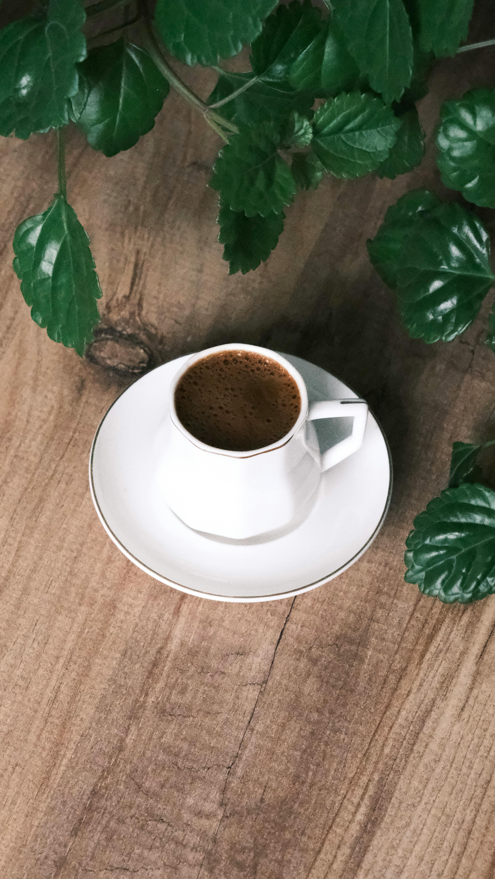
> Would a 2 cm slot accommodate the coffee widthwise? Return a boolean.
false
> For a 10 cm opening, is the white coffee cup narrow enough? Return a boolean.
true
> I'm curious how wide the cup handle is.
2.1 cm
